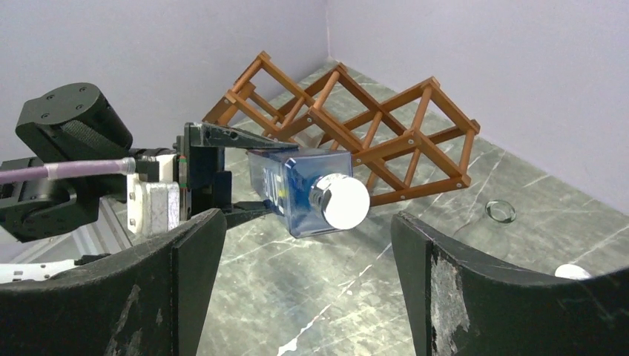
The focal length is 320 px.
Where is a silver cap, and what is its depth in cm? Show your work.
Location: (339, 194)
Opposite edges: (320, 178), (362, 220)
Size in pixels = sqrt((362 - 320)^2 + (220 - 178)^2) = 59 px
Actual size: about 3.7 cm
Distance from the camera = focal length * actual size / size in pixels = 320 * 3.7 / 59 = 20.1 cm
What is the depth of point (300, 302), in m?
0.549
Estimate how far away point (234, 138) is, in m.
0.323
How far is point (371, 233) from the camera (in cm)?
60.9
